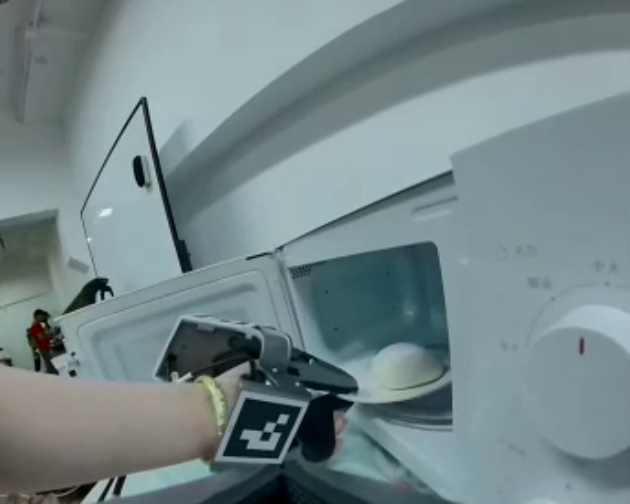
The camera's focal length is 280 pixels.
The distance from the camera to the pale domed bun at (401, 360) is 0.294 m.
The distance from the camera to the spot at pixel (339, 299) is 0.451 m.
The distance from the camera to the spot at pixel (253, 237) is 1.104 m.
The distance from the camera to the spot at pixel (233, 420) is 0.132 m.
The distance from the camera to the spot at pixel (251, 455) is 0.137 m.
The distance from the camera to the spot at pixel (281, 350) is 0.209 m.
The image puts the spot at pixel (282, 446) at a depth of 0.149 m.
